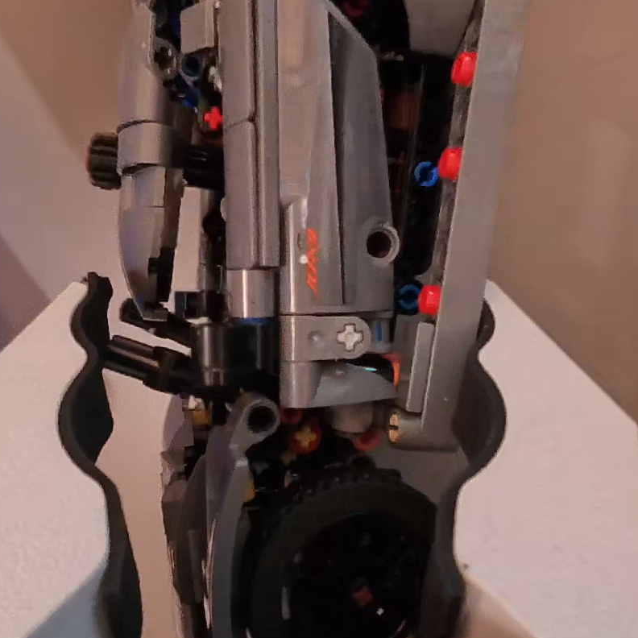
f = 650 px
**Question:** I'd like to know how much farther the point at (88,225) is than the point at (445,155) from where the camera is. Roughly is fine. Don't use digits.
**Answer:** Five inches

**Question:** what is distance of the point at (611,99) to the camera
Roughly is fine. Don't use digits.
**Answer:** Eight inches

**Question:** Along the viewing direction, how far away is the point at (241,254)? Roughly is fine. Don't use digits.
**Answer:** Four inches

